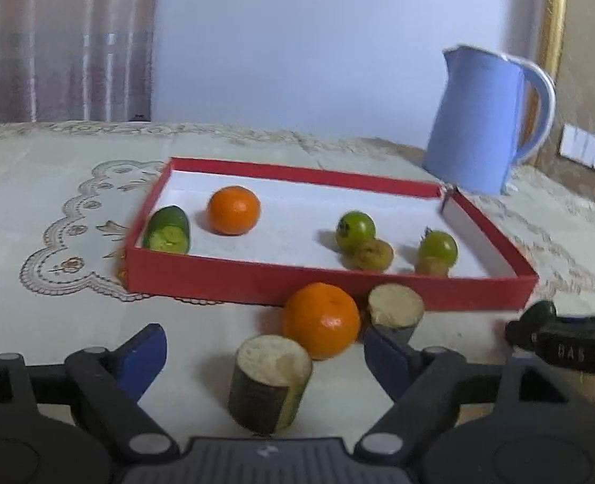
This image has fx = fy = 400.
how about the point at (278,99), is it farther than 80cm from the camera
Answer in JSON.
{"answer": true}

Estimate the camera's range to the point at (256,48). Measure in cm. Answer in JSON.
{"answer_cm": 116.0}

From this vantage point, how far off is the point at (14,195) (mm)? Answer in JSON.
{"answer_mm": 329}

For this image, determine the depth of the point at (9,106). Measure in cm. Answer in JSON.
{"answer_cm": 76.5}

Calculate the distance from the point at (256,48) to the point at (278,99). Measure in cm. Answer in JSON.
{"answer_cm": 18.4}

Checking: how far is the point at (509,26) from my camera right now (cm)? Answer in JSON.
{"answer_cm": 93.8}

